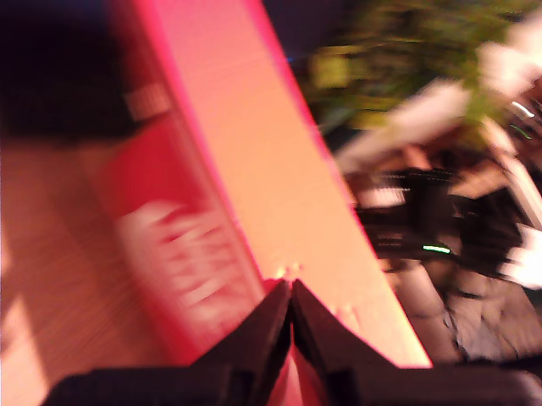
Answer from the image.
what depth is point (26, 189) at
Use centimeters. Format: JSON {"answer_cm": 33.9}
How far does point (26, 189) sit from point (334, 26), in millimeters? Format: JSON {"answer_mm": 469}
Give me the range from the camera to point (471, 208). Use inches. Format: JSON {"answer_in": 18.1}
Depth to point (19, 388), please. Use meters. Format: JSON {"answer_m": 0.278}
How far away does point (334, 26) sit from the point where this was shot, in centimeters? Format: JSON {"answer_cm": 58.3}
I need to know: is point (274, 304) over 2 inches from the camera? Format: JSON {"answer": true}
